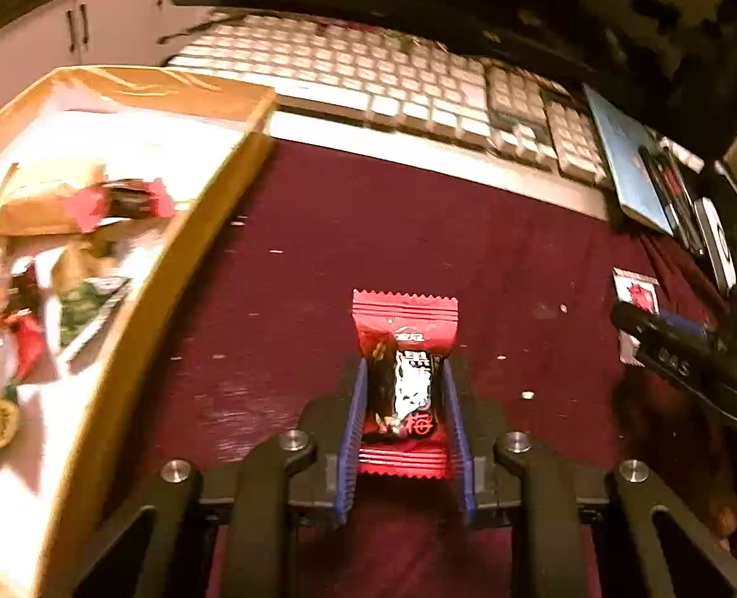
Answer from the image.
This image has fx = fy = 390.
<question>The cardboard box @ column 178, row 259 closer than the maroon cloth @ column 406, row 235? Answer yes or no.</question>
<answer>Yes.</answer>
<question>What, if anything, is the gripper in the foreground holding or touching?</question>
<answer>A red wrapped candy</answer>
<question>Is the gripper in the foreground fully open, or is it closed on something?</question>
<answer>Closed on an object</answer>
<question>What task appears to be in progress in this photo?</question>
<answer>The robot appears to be picking up individually wrapped snacks, possibly to sort them into or out of the box.</answer>
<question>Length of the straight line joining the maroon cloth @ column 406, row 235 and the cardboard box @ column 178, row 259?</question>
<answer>13.0 cm.</answer>
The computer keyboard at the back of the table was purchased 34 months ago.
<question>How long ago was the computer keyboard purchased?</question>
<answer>The computer keyboard was purchased 34 months ago.</answer>
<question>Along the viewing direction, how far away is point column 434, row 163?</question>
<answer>27.6 cm.</answer>
